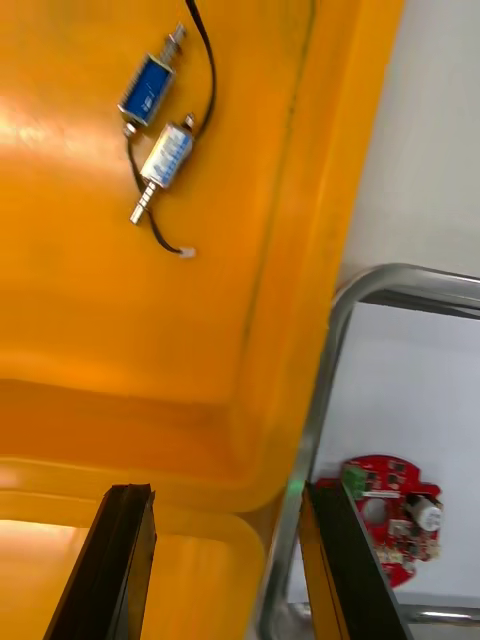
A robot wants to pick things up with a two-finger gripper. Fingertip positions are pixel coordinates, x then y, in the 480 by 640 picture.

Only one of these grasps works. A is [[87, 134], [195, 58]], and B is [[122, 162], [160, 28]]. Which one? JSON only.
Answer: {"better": "A", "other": "blocked"}

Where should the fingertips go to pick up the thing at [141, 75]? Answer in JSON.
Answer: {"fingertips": [[101, 136], [195, 78]]}

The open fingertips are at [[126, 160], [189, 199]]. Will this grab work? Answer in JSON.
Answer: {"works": true}

